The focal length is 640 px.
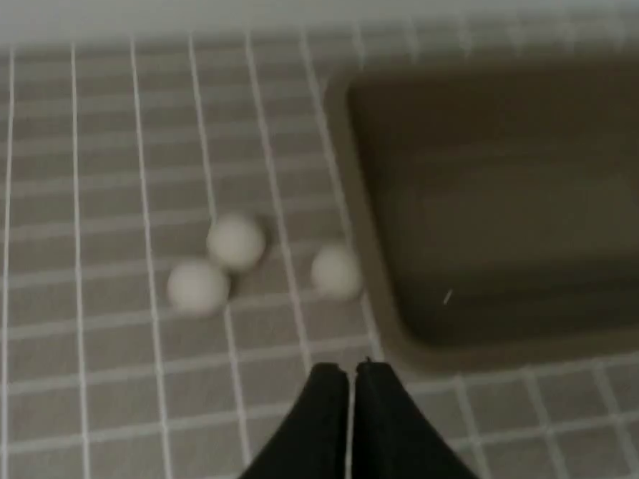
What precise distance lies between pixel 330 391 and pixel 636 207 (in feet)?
1.51

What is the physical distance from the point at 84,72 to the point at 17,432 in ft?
0.92

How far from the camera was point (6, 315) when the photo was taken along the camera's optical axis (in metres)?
0.43

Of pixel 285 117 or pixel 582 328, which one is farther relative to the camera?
pixel 285 117

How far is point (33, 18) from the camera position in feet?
1.69

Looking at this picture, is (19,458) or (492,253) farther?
(492,253)

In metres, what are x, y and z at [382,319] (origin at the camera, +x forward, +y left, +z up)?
(0.342, -0.033, -0.043)

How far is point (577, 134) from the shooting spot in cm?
49.7

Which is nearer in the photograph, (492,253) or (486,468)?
(486,468)

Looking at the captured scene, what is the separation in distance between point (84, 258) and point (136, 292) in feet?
0.15

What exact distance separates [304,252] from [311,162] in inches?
3.03

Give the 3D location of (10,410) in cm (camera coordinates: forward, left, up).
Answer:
(40.0, 18.8, -10.4)

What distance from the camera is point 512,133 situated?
490mm

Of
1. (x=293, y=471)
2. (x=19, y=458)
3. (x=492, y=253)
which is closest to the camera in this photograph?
(x=293, y=471)

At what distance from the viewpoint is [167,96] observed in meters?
0.52

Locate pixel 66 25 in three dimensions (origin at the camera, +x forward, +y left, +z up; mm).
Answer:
(524, 200, 170)

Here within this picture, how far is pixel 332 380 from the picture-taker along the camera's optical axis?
105 millimetres

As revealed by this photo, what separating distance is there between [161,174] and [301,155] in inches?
4.13

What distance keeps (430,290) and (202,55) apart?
10.63 inches

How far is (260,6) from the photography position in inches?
21.06

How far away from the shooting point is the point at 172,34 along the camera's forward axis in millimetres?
543

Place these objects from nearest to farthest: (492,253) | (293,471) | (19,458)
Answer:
(293,471)
(19,458)
(492,253)

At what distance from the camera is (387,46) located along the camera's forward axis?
55.4 cm
